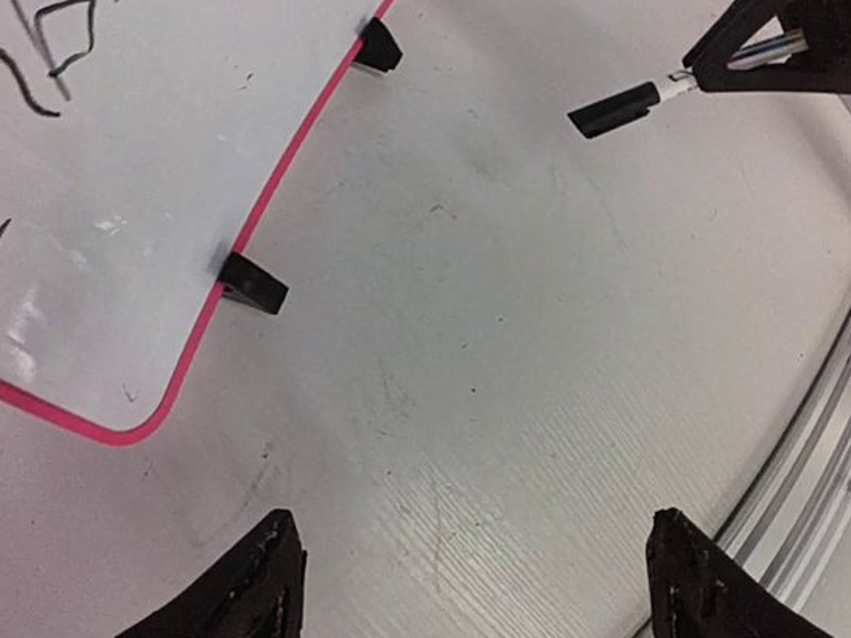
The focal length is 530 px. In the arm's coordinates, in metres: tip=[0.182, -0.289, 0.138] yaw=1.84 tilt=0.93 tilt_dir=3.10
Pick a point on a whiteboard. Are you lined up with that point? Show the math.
Whiteboard: at (175, 36)
Spot straight below the gripper: (363, 508)
Error right in the image ≈ -0.101 m
Error up in the image ≈ 0.148 m
Image right, in the arm's axes = (cos(yaw), sin(yaw)) = (cos(1.84), sin(1.84)) = (-0.266, 0.964)
Image up, in the arm's axes = (-sin(yaw), cos(yaw)) = (-0.964, -0.266)
Move = error right · image right + error up · image up = -0.101 · (-0.266, 0.964) + 0.148 · (-0.964, -0.266) = (-0.116, -0.137) m
New position = tip + move = (0.182, -0.289) + (-0.116, -0.137) = (0.066, -0.426) m
Length of the move = √((-0.116)² + (-0.137)²) = 0.180 m
Lined up (within 0.02 m)? 0.180 ≥ 0.02, so no
